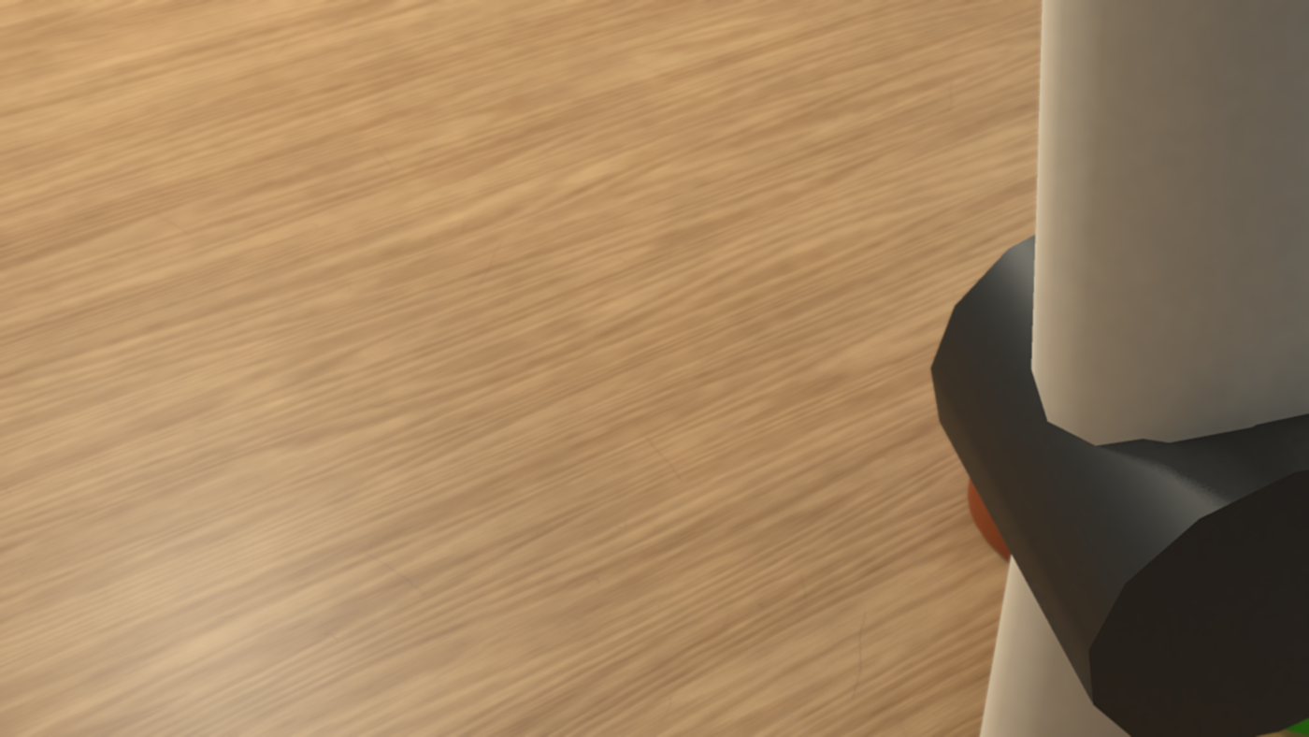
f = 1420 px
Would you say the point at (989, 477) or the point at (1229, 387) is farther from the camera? the point at (989, 477)
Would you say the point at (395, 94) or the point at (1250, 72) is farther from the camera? the point at (395, 94)
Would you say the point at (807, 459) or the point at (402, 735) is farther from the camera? the point at (807, 459)
